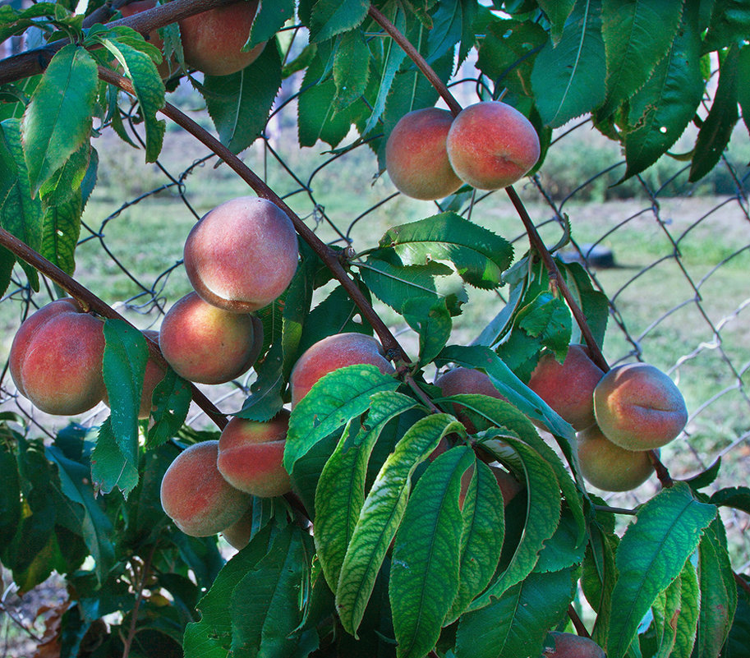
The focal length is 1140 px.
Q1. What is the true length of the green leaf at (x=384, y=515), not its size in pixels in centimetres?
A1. Approximately 11.2 cm

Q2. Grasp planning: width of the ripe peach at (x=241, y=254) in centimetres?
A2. Approximately 6.4 cm

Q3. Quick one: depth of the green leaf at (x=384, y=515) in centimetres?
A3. Approximately 56.0 cm

